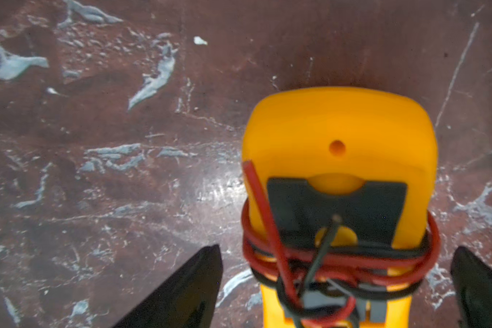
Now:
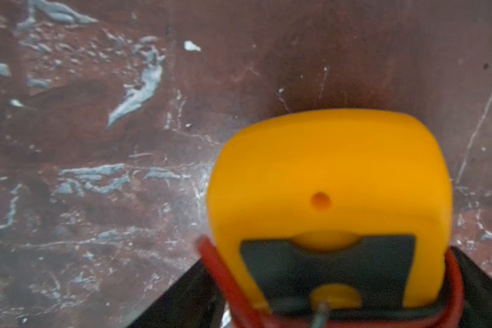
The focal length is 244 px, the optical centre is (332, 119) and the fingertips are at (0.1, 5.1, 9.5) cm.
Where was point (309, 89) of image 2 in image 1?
[298, 76]
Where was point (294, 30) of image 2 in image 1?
[285, 26]
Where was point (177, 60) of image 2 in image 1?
[187, 53]
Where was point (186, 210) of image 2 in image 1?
[192, 185]
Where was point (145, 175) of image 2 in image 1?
[158, 154]
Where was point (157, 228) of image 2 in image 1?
[167, 202]
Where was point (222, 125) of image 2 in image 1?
[225, 108]
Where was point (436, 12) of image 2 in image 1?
[401, 10]
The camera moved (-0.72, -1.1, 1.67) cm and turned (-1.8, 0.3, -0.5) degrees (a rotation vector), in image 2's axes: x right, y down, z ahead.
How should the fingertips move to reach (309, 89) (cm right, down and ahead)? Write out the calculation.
Match in image 1: (298, 76)
Lens distortion: small
Without the rotation = (298, 76) rotated by (1.8, -0.3, 0.5) degrees = (297, 68)
Shift in y = 68 - 89 = -21 px
Pixels from centre = 68 - 119 = -51 px
Depth = (focal length · move down - pixels from centre · move ahead) / shift = (244 · (-1.1) - (-51) · 1.67) / (-21) = (-268.4 - (-85.17)) / (-21) = -183.23 / (-21) = 8.7 cm
Right of the camera = (x - centre x) · depth / focal length = (309 - 332) · 8.7 / 244 = -0.8 cm
Down from the camera = (y - centre y) · depth / focal length = (89 - 119) · 8.7 / 244 = -1.1 cm
Offset = (right, down, depth) - fingertips = (-0.8, -1.1, 8.7) - (0.1, 5.1, 9.5) = (-0.9, -6.2, -0.8) cm
Between the fingers? no
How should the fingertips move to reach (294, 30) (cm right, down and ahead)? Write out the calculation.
Match in image 1: (285, 26)
Lens distortion: small, but non-square pixels can throw off triangulation
Depth by eye ≈ 8.6 cm
Right of the camera ≈ -1.3 cm
Down from the camera ≈ -2.9 cm
Offset = (right, down, depth) - fingertips = (-1.3, -2.9, 8.6) - (0.1, 5.1, 9.5) = (-1.4, -8.0, -0.9) cm
Between the fingers? no
